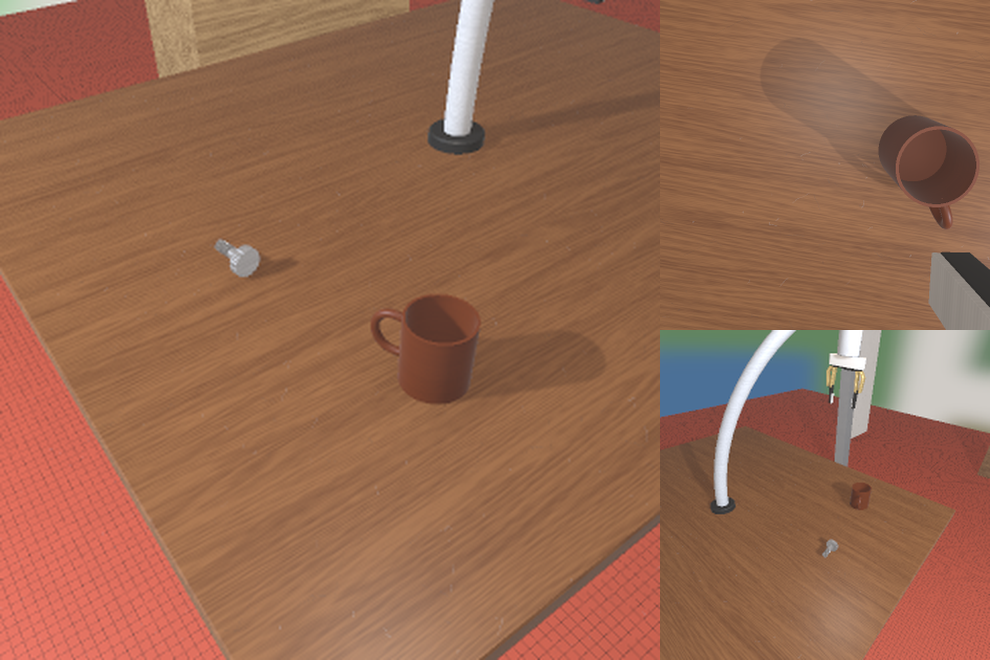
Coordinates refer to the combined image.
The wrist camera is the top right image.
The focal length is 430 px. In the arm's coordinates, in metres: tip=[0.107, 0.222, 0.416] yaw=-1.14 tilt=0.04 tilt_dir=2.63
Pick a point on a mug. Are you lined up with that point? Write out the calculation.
Mug: at (929, 163)
Where the gripper would land: (790, 114)
Offset right in the image ≈ 0.153 m
Offset up in the image ≈ -0.050 m
Image right, in the arm's axes = (cos(yaw), sin(yaw)) = (cos(-1.14), sin(-1.14)) = (0.418, -0.909)
Image up, in the arm's axes = (-sin(yaw), cos(yaw)) = (0.909, 0.418)
Move = offset right × image right + offset up × image up = 0.153 × (0.418, -0.909) + (-0.050) × (0.909, 0.418) = (0.019, -0.160) m
Goal = tip + move = (0.107, 0.222) + (0.019, -0.160) = (0.126, 0.062) m
Distance to move = √(0.019² + (-0.160)²) = 0.161 m
Lined up (within 0.02 m)? 0.161 ≥ 0.02, so no
